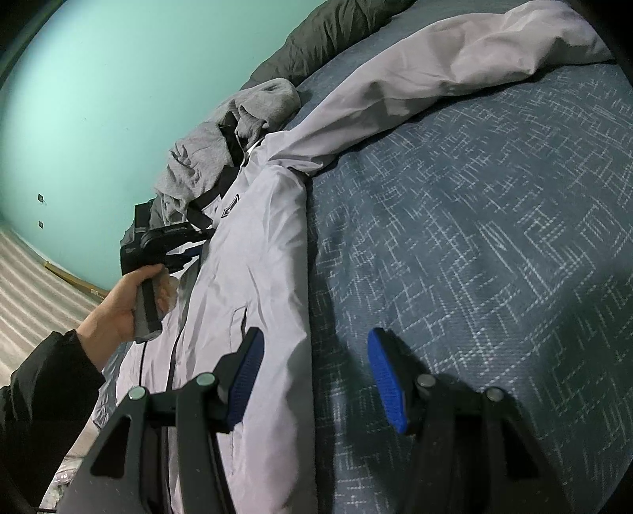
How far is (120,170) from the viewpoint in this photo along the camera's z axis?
98.8 centimetres

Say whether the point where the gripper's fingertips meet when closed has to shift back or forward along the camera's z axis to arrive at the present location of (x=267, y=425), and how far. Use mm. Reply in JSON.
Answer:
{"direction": "back", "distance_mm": 24}

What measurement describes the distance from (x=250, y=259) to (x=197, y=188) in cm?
46.5

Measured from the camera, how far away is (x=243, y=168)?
0.500m

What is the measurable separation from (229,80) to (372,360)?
4.097 feet

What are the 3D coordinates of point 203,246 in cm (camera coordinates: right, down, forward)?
(-18.5, -4.0, 37.6)

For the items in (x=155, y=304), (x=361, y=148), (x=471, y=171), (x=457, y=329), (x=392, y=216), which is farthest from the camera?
(x=155, y=304)

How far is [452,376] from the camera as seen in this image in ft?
0.258

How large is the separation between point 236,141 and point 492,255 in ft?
2.096

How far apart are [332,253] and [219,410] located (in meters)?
0.124

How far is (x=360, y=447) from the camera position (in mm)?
91

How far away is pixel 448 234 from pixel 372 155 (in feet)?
0.357

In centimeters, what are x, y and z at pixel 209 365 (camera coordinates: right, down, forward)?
(-9.4, 8.5, 19.1)

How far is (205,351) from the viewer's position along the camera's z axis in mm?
208

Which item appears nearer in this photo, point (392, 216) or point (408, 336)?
point (408, 336)

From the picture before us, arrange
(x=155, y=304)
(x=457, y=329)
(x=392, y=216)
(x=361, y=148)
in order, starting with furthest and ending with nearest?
(x=155, y=304) → (x=361, y=148) → (x=392, y=216) → (x=457, y=329)

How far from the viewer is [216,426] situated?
6.2 cm

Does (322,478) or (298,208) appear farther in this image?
(298,208)

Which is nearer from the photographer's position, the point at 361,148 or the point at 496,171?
the point at 496,171

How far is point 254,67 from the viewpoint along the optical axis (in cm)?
79.8

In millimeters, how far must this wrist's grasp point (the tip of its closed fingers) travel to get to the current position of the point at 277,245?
81

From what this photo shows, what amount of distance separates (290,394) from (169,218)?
0.660m

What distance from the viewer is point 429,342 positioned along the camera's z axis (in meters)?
0.094

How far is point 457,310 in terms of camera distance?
0.294ft

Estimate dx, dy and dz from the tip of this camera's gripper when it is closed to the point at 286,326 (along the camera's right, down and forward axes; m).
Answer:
(-0.017, -0.004, 0.007)

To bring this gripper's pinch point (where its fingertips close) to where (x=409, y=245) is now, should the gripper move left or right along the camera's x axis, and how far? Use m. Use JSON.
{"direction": "right", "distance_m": 0.049}

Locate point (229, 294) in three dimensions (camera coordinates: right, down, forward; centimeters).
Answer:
(-8.0, 2.3, 22.0)
